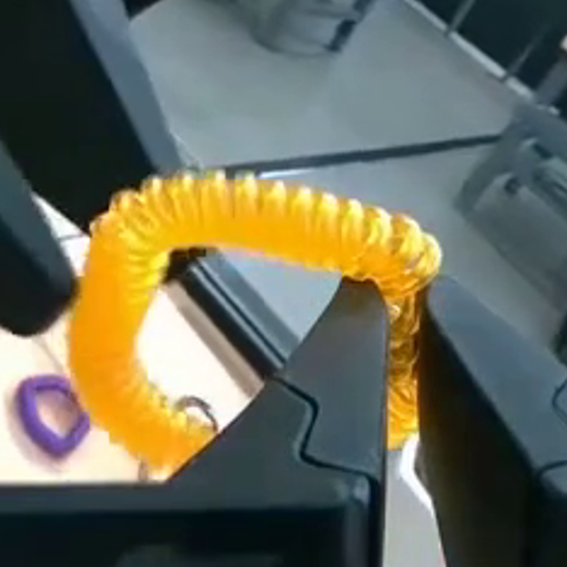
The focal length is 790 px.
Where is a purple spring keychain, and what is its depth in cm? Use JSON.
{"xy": [47, 386], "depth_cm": 48.2}
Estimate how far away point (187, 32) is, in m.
3.437
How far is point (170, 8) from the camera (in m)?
3.572
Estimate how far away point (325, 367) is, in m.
0.077
